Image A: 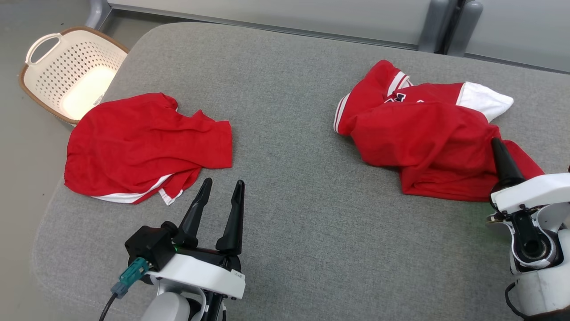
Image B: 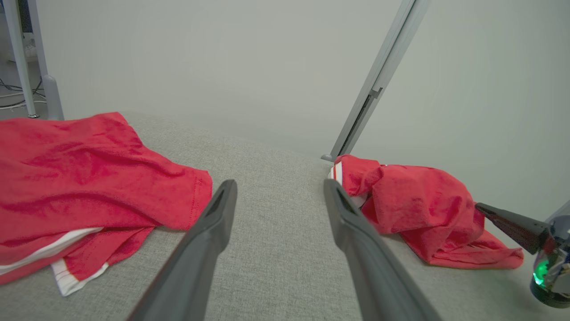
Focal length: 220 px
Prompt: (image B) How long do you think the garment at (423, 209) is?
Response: 29.5cm

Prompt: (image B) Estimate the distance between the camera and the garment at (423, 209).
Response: 24.7cm

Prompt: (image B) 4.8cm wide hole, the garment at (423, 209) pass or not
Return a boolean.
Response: false

